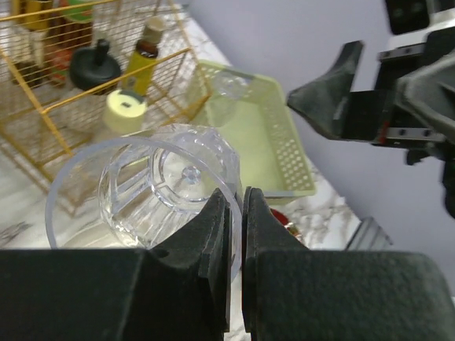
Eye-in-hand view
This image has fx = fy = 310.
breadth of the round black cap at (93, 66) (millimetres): 58
